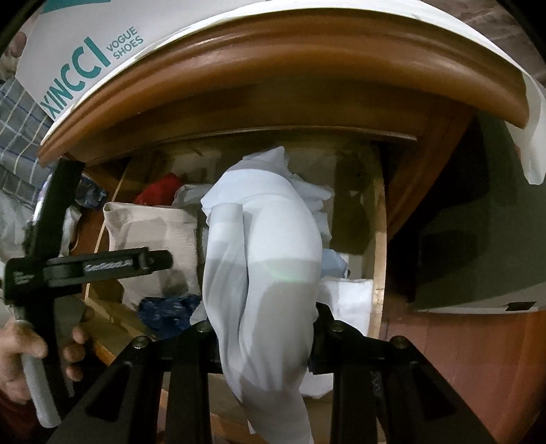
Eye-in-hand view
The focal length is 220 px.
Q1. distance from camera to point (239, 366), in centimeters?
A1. 6.9

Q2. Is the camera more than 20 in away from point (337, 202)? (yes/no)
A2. No

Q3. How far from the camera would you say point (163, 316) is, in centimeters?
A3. 18.1

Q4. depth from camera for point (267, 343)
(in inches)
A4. 2.9

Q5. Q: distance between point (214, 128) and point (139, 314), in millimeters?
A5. 204

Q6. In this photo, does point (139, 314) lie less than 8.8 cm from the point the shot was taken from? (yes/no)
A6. No

